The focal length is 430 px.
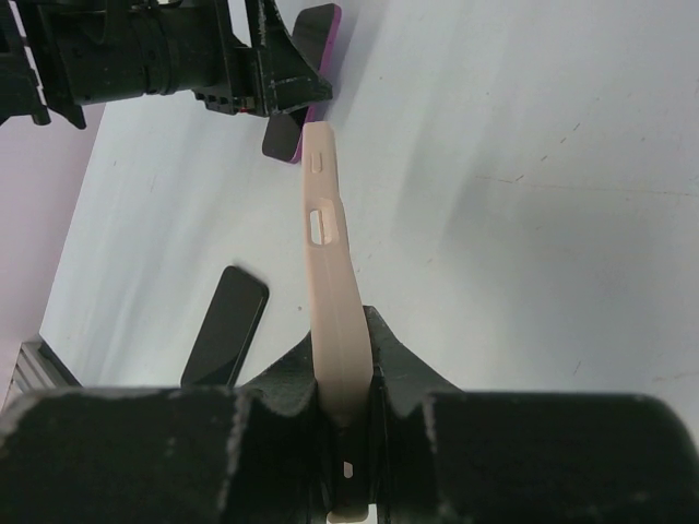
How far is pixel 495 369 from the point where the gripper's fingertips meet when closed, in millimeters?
168

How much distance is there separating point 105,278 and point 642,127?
67.2 centimetres

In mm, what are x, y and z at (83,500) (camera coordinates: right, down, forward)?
(-19, 16, 29)

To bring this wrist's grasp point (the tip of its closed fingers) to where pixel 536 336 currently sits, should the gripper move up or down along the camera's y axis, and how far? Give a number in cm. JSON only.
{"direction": "down", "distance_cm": 2.8}

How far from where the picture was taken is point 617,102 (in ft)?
0.859

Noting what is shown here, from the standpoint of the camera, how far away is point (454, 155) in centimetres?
32.3

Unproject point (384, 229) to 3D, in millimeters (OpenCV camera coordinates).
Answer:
(25, -29, 350)

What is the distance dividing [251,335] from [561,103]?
327mm

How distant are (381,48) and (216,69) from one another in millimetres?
149

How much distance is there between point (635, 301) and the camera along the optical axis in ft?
0.787

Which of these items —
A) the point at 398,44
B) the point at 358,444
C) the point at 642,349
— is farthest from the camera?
the point at 398,44

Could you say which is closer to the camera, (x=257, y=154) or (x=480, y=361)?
(x=480, y=361)

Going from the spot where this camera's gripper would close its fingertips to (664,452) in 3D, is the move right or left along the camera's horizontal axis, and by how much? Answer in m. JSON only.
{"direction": "right", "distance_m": 0.025}

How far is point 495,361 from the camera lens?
0.280 metres

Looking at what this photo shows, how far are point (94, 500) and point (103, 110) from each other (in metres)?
0.894

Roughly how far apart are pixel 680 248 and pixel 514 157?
114 millimetres

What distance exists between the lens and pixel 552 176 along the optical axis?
0.913 ft

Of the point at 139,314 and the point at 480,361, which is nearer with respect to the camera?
the point at 480,361

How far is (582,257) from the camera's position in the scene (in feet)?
0.853

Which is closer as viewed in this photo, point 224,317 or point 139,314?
point 224,317

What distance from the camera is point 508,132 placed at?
11.85 inches

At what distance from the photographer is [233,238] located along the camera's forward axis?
1.525 ft

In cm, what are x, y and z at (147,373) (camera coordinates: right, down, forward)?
(-25.4, 13.4, 52.2)

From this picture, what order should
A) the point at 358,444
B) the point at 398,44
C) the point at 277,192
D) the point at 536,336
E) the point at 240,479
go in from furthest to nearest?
the point at 277,192 → the point at 398,44 → the point at 536,336 → the point at 358,444 → the point at 240,479

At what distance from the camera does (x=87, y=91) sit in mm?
273

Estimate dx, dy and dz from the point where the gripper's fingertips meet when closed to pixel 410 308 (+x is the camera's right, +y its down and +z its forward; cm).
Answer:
(4.3, 1.6, 17.5)

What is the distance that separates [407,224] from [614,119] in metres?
0.153
